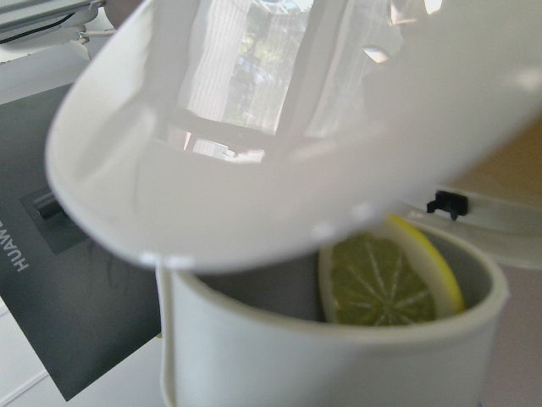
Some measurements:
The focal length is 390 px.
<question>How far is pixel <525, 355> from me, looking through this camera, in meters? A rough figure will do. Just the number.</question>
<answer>0.33</answer>
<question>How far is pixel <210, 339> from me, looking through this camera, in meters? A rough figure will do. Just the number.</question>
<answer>0.10</answer>
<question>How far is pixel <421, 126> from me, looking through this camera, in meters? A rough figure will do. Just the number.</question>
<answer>0.21</answer>
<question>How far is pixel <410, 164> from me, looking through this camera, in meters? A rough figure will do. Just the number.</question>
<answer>0.21</answer>
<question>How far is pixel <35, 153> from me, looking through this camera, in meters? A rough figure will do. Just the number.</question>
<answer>0.71</answer>
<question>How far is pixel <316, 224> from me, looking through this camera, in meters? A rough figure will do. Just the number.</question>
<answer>0.15</answer>
